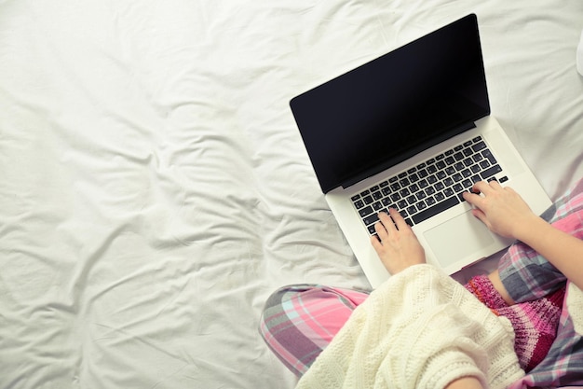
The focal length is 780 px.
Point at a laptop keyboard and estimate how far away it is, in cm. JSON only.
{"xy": [430, 185], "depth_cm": 140.3}
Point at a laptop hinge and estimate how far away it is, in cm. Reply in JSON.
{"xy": [407, 155], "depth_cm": 141.3}
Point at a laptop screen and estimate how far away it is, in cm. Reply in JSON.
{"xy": [394, 105], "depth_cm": 135.1}
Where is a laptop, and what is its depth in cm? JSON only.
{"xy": [413, 148], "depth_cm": 141.0}
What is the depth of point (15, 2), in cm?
169.0
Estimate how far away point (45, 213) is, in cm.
153.1
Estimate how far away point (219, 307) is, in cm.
144.9
